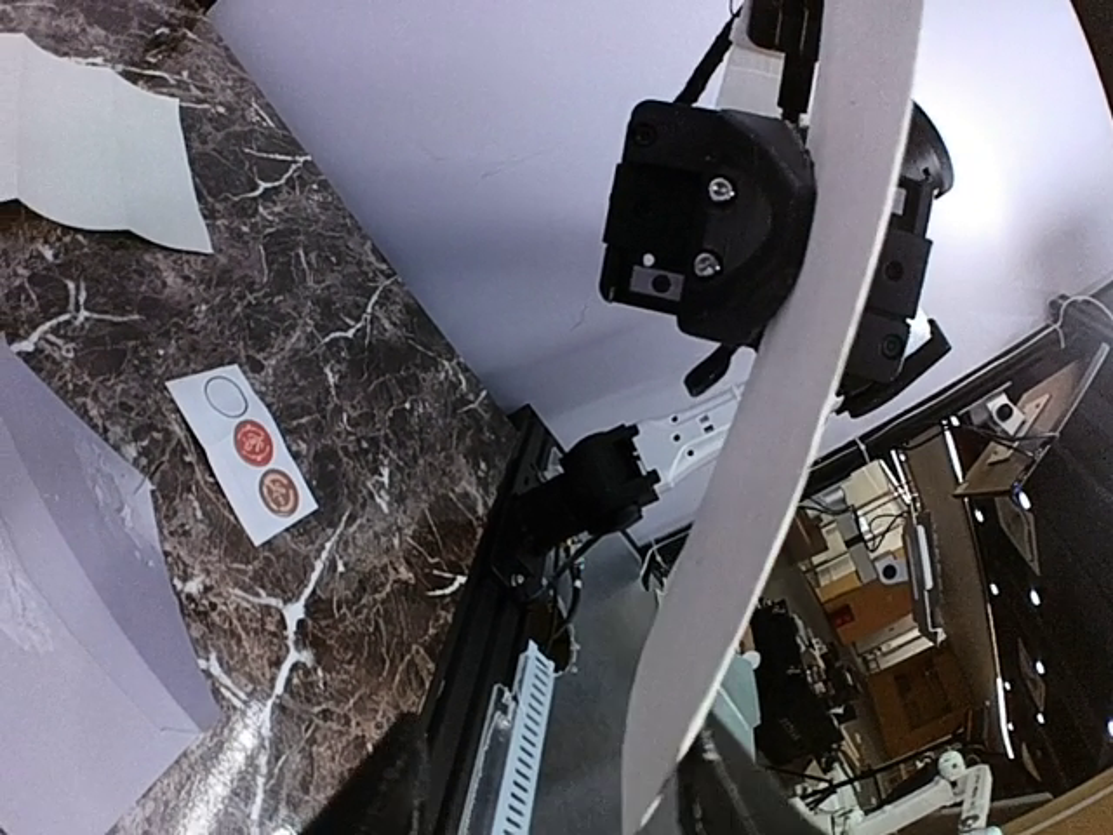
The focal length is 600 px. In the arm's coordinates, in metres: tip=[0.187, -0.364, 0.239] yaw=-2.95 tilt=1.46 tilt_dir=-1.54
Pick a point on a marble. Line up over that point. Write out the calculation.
Marble: at (319, 625)
Spot straight below the gripper: (112, 807)
Gap right in the picture: about 0.076 m
Gap up in the picture: about 0.155 m
Picture right, in the arm's axes = (cos(yaw), sin(yaw)) = (cos(-2.95), sin(-2.95)) = (-0.982, -0.190)
Picture up, in the arm's axes = (-sin(yaw), cos(yaw)) = (0.190, -0.982)
Move = gap right * picture right + gap up * picture up = 0.076 * (-0.982, -0.190) + 0.155 * (0.190, -0.982) = (-0.045, -0.167) m
New position = tip + move = (0.187, -0.364) + (-0.045, -0.167) = (0.142, -0.531) m
Length of the move = sqrt((-0.045)^2 + (-0.167)^2) = 0.173 m
Already lined up (within 0.02 m)? 0.173 >= 0.02, so no
